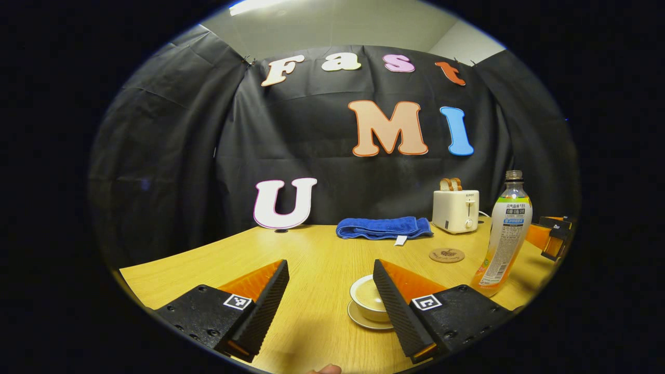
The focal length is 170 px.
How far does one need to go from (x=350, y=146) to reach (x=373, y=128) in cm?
14.0

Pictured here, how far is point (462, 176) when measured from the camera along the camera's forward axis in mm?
595

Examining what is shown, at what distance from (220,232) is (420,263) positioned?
783 millimetres

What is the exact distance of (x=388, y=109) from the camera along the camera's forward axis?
2.204ft

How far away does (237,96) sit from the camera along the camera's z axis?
0.736 metres

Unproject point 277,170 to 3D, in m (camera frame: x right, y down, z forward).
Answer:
(-0.260, -0.105, 0.771)

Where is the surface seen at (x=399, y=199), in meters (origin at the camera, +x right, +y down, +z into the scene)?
(0.297, 0.049, 0.678)

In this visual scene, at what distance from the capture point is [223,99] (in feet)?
2.135

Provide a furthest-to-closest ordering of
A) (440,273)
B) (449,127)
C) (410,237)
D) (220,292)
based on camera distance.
(449,127) → (410,237) → (440,273) → (220,292)

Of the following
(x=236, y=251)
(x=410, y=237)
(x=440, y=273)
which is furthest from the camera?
(x=410, y=237)

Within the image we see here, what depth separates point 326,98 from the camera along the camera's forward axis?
2.374ft

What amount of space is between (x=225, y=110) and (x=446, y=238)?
117.4 centimetres

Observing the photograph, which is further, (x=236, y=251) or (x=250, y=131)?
(x=250, y=131)

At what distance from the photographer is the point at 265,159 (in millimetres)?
770

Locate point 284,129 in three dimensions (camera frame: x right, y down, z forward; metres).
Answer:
(-0.236, -0.345, 0.775)

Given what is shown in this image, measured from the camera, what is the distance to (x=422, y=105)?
0.638 m

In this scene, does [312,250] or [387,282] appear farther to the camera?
[312,250]

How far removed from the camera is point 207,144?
58.1cm

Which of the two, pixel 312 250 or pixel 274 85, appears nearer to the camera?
pixel 312 250

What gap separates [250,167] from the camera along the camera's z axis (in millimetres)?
754

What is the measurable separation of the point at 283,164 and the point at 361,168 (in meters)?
0.367

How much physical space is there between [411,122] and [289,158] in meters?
0.611

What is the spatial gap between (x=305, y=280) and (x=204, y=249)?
28.8 cm
